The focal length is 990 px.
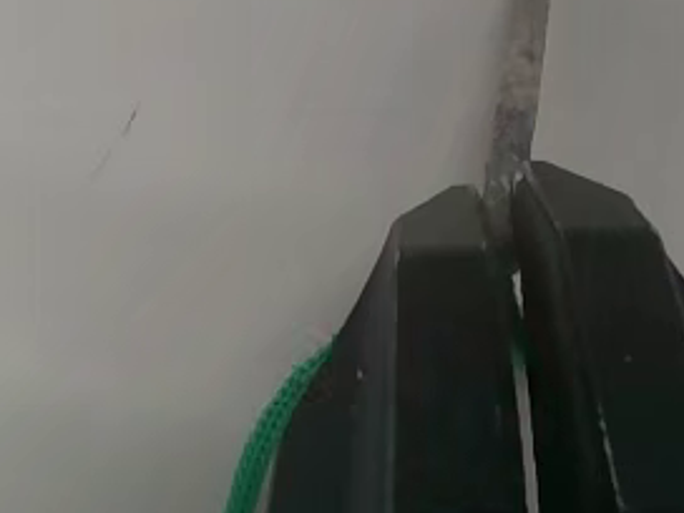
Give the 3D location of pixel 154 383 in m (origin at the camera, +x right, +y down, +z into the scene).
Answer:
(-0.022, 0.015, 0.121)

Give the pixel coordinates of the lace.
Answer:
[519,59]

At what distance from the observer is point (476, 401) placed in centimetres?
6.5

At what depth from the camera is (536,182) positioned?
8.8cm

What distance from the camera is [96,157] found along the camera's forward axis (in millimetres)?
135

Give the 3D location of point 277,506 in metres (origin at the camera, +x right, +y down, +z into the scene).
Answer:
(-0.004, 0.015, 0.065)

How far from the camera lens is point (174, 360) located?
12.2cm

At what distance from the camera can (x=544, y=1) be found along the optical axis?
0.450 ft

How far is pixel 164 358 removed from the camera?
123mm

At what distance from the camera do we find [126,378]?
12.2 cm

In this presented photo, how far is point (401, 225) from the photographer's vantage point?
0.083 meters
